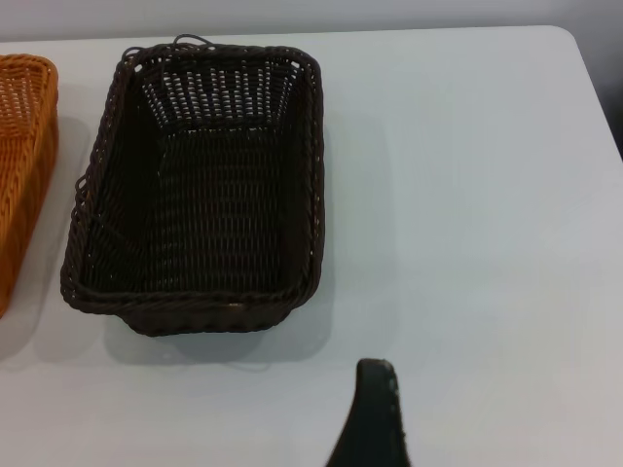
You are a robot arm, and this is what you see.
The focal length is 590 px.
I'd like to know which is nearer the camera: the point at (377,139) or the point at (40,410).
The closer one is the point at (40,410).
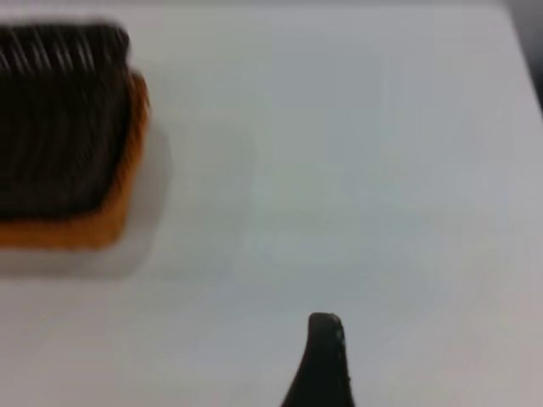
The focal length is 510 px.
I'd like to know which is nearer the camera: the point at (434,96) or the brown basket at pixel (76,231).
The closer one is the brown basket at pixel (76,231).
